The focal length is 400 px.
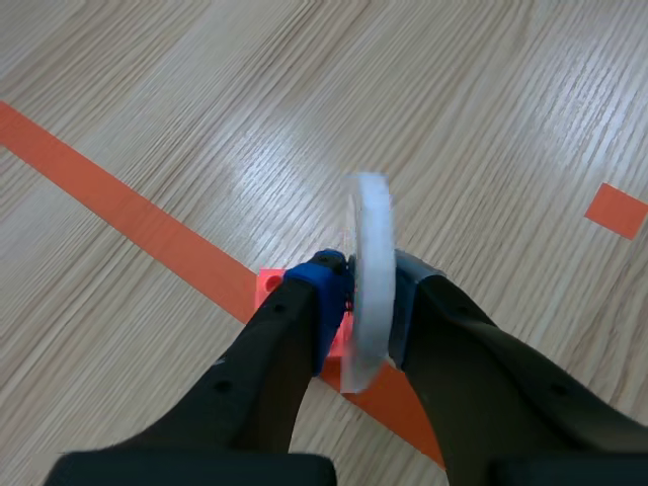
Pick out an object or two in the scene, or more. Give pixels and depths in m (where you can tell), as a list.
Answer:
- tile [370, 274]: 0.118 m
- small red block [270, 287]

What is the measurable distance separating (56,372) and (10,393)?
2.3 centimetres

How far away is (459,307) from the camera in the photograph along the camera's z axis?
0.365 ft

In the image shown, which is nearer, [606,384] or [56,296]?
[606,384]

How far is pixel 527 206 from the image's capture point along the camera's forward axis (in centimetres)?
17.4

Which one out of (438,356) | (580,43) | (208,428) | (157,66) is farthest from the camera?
(157,66)

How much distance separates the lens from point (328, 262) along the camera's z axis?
145mm

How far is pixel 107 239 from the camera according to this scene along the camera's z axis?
0.199m

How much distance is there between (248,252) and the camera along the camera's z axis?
186 mm

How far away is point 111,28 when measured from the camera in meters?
0.249

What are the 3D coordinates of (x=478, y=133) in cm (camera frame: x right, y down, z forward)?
(7.2, -5.6, 18.9)

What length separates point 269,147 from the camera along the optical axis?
0.203 meters

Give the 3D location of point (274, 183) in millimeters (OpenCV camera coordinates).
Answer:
(-26, -33, 196)

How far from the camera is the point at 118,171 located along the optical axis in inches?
8.36

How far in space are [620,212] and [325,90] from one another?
0.149 meters

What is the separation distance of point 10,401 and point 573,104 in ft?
0.966

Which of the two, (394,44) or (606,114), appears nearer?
(606,114)

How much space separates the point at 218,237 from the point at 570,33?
20.4cm
